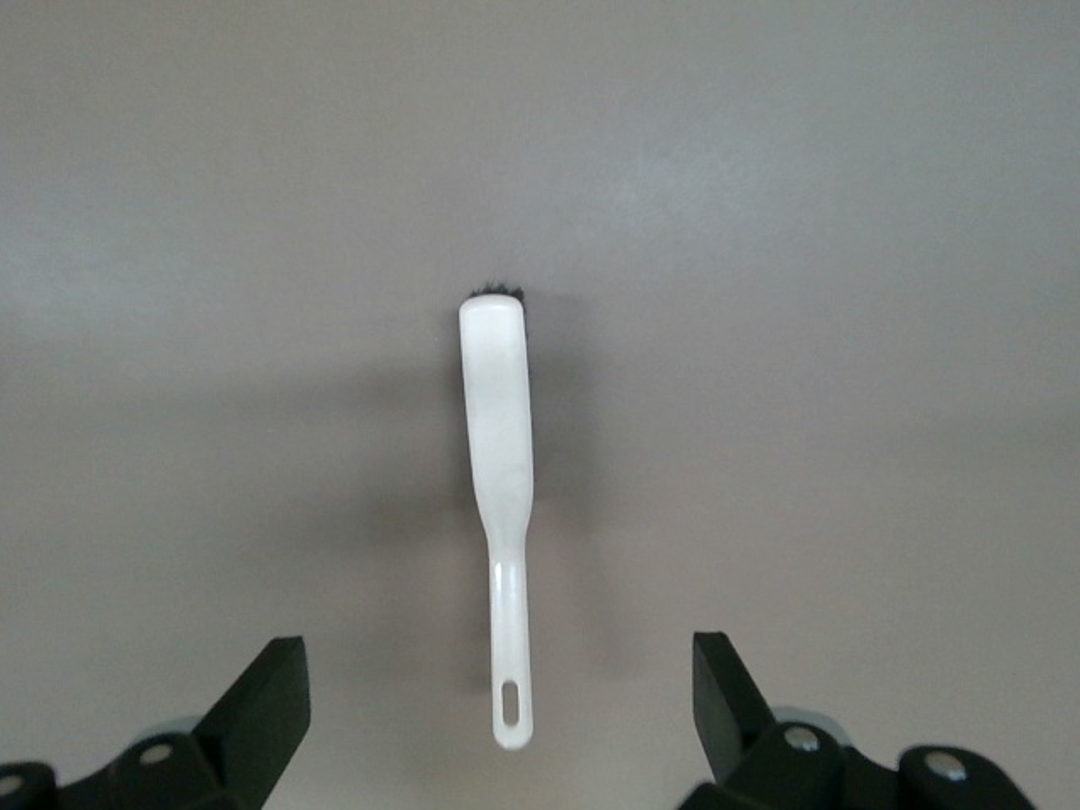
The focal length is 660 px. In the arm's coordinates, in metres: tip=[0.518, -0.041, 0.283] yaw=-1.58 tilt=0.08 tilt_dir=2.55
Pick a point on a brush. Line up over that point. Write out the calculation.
Brush: at (493, 316)
Going straight down, the gripper lands at: (542, 417)
Gap right in the picture ~ -0.027 m
Gap up in the picture ~ 0.072 m
Picture right, in the arm's axes = (cos(yaw), sin(yaw)) = (cos(-1.58), sin(-1.58)) = (-0.009, -1.000)
Picture up, in the arm's axes = (-sin(yaw), cos(yaw)) = (1.000, -0.009)
Move = gap right * picture right + gap up * picture up = -0.027 * (-0.009, -1.000) + 0.072 * (1.000, -0.009) = (0.072, 0.026) m
Goal = tip + move = (0.518, -0.041) + (0.072, 0.026) = (0.590, -0.015) m
Distance to move = sqrt(0.072**2 + 0.026**2) = 0.077 m
Lined up to begin with (within 0.02 m)? 0.077 >= 0.02, so no
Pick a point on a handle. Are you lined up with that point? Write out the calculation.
Handle: at (512, 682)
Going straight down, the gripper lands at: (542, 417)
Gap right in the picture ~ -0.020 m
Gap up in the picture ~ -0.170 m
Picture right, in the arm's axes = (cos(yaw), sin(yaw)) = (cos(-1.58), sin(-1.58)) = (-0.009, -1.000)
Picture up, in the arm's axes = (-sin(yaw), cos(yaw)) = (1.000, -0.009)
Move = gap right * picture right + gap up * picture up = -0.020 * (-0.009, -1.000) + (-0.170) * (1.000, -0.009) = (-0.170, 0.022) m
Goal = tip + move = (0.518, -0.041) + (-0.170, 0.022) = (0.348, -0.019) m
Distance to move = sqrt((-0.170)**2 + 0.022**2) = 0.171 m
Lined up (within 0.02 m)? 0.171 >= 0.02, so no
